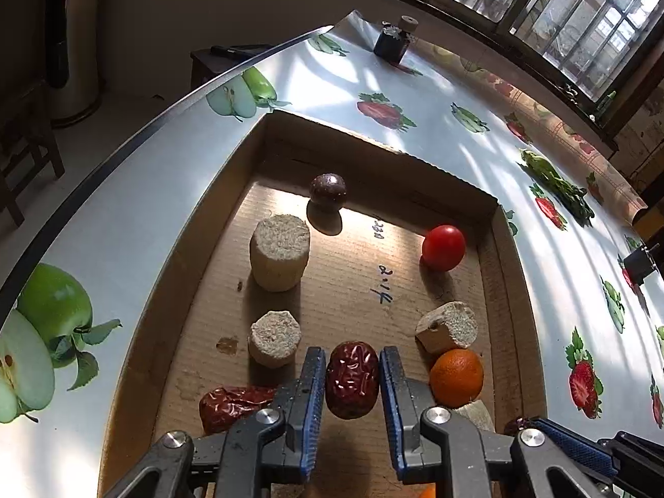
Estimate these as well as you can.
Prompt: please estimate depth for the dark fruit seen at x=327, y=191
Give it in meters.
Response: Approximately 0.194 meters.

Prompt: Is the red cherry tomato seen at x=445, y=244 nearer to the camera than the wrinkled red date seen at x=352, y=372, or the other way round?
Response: The wrinkled red date.

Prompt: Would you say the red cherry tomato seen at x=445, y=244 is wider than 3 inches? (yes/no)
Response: No.

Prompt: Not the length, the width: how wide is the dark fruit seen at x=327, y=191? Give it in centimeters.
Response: Approximately 2.4 centimeters.

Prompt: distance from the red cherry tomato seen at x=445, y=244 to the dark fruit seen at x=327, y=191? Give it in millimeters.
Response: Approximately 83 millimeters.

